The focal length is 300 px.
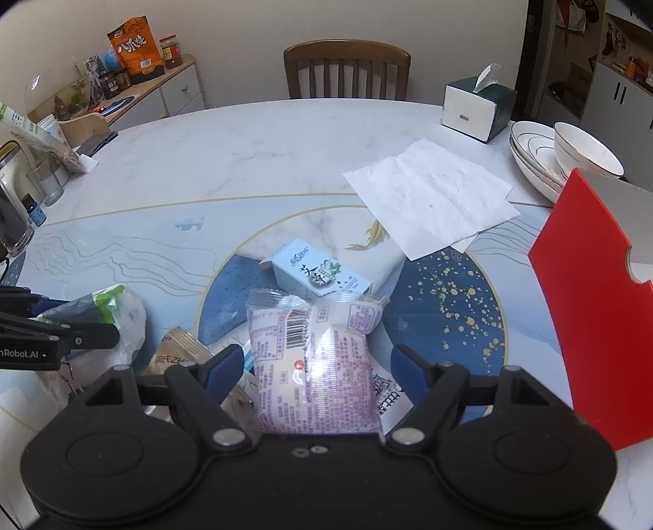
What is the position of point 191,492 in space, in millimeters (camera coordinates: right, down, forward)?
(-22, 37, 39)

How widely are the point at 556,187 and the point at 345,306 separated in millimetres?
311

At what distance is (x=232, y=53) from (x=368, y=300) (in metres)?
1.200

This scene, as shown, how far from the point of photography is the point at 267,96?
1.052m

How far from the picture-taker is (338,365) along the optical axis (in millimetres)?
144

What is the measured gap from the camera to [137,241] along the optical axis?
296 mm

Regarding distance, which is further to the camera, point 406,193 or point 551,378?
point 406,193

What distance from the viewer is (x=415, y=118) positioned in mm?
438

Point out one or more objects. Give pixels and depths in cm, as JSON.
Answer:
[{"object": "snack bag", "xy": [314, 359], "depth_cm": 14.5}, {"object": "tissue pack", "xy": [110, 310], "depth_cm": 18.0}, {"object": "carton", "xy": [323, 273], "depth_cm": 21.3}, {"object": "wooden chair", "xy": [347, 49], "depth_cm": 85.1}]

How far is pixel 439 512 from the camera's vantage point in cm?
3.6

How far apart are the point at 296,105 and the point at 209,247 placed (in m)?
0.353

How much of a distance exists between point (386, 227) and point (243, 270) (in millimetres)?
138

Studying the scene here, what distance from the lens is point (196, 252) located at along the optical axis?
0.912 ft

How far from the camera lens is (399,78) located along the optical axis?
2.831 feet

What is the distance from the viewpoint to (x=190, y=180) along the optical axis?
358 millimetres

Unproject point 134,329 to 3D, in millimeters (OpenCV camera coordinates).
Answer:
(-137, 37, 192)

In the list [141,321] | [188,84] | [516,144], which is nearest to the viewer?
[141,321]

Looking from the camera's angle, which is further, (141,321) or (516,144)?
(516,144)
